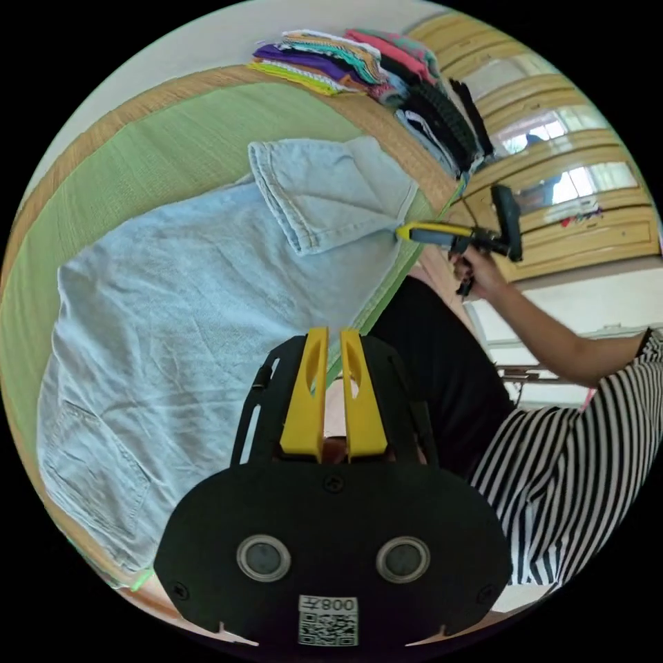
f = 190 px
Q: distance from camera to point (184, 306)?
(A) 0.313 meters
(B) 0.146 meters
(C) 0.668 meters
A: B
